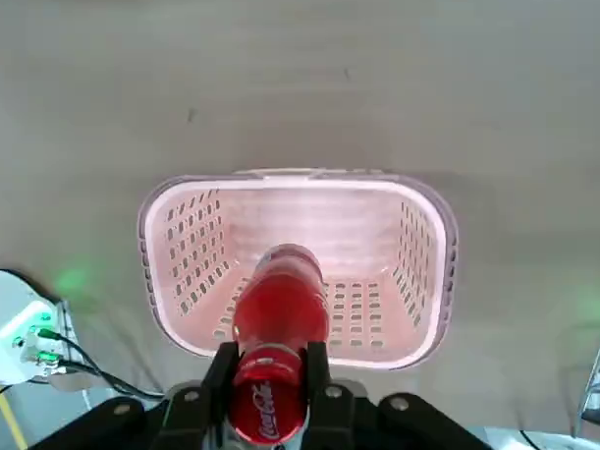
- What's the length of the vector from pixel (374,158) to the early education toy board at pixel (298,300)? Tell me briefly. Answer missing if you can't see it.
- missing
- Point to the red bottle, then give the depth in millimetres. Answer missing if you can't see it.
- (280,330), 154 millimeters
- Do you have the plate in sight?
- nope
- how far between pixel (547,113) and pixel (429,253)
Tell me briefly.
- The distance of pixel (547,113) from pixel (429,253) is about 239 millimeters.
